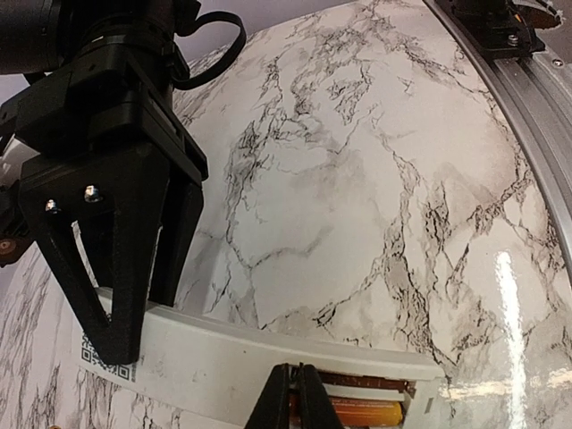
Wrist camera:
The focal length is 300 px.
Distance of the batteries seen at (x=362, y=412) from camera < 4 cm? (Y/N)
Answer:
N
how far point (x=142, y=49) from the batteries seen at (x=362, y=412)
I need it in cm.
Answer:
The Euclidean distance from point (x=142, y=49) to the batteries seen at (x=362, y=412) measures 17.1 cm.
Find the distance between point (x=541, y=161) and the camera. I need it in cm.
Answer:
In this image, the depth of point (x=541, y=161) is roughly 13.9 cm.
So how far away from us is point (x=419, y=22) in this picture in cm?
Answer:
The camera is separated from point (x=419, y=22) by 28.1 cm.
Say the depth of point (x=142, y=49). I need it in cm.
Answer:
Point (x=142, y=49) lies at roughly 10.8 cm from the camera.
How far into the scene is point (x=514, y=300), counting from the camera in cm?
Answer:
The distance from the camera to point (x=514, y=300) is 11.2 cm.
